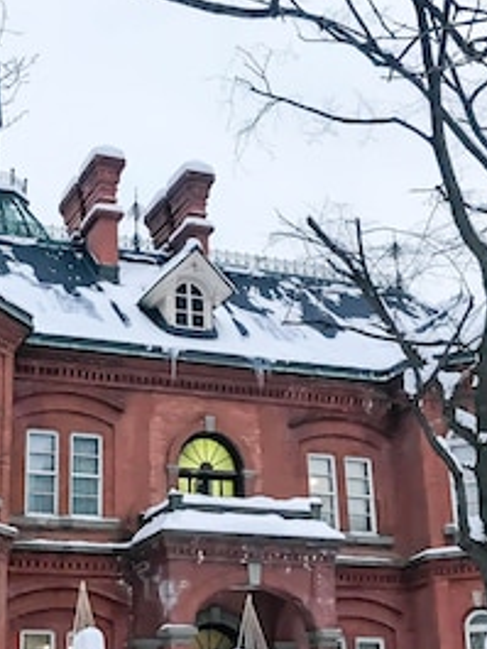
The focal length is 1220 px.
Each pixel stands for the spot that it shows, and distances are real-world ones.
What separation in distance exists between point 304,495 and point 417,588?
3285 millimetres

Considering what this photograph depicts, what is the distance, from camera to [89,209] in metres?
30.3

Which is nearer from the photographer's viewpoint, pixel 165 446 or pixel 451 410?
pixel 451 410

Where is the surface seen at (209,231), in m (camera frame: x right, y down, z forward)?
(-0.88, -2.37, 30.98)

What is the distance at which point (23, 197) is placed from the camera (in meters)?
33.1

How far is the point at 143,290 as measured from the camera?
29.2 m

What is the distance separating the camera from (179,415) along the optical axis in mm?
26861

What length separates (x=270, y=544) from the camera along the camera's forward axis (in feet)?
79.5

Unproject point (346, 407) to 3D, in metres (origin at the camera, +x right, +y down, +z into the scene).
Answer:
(2.40, 1.95, 28.57)

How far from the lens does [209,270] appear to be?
28534 mm

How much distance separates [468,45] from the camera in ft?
16.7

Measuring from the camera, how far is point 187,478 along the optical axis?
26966mm

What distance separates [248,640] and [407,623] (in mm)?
8001

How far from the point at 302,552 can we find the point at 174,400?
181 inches

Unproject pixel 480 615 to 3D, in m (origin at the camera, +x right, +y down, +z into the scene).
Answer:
(5.22, 6.42, 27.06)

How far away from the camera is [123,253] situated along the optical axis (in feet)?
102

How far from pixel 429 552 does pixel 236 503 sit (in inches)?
198

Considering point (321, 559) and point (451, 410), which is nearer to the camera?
point (451, 410)

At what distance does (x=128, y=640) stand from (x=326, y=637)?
4028 millimetres

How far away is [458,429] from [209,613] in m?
15.2
